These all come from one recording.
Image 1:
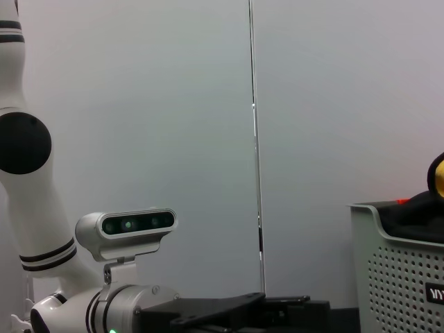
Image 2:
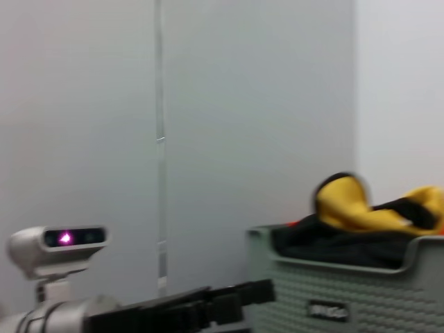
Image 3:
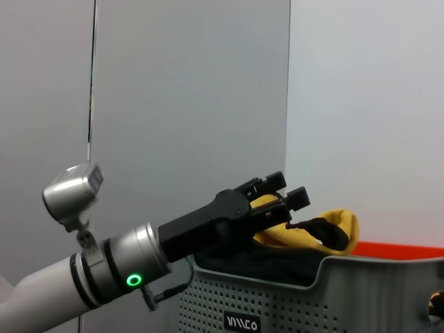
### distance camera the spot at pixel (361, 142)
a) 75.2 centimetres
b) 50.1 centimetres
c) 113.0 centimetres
a) 75.2 centimetres

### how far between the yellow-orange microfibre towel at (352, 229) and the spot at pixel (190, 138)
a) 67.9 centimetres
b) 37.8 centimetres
b) 37.8 centimetres

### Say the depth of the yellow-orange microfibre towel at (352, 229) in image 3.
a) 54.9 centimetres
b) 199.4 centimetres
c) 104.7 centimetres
a) 54.9 centimetres

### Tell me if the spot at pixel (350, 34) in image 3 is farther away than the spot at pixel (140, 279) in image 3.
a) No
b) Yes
b) Yes

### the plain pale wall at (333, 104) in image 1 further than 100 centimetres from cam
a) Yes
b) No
b) No

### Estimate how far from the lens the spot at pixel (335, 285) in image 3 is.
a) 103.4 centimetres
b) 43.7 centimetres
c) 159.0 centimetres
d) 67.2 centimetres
b) 43.7 centimetres

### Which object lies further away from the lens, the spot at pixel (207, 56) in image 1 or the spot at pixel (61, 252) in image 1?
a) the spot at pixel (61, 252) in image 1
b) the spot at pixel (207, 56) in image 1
b) the spot at pixel (207, 56) in image 1

